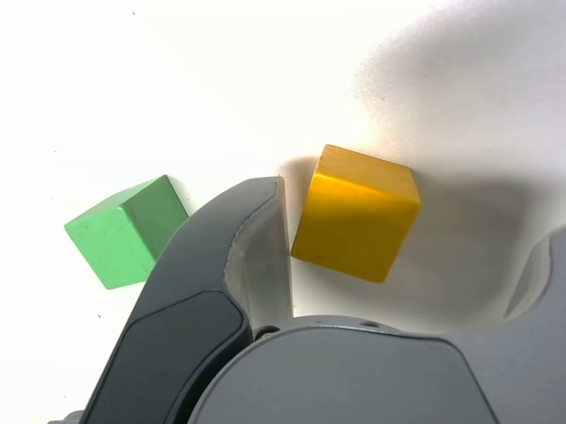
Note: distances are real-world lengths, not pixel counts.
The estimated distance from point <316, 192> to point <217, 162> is seven centimetres.
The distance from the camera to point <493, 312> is eighteen centimetres.
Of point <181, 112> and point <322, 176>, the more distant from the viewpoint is point <181, 112>.
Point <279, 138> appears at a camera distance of sixteen centimetres.
